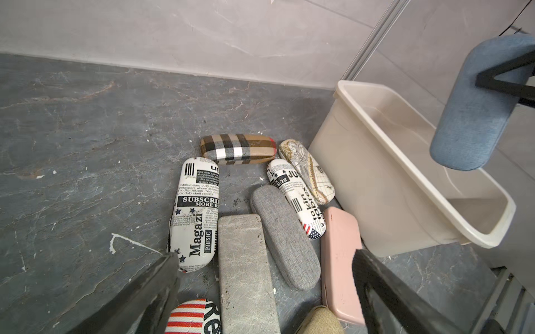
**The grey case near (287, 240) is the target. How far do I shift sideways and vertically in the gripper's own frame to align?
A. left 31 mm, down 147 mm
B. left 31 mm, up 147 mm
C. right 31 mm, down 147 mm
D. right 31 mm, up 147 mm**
C

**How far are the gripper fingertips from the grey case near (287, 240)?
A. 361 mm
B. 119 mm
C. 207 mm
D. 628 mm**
C

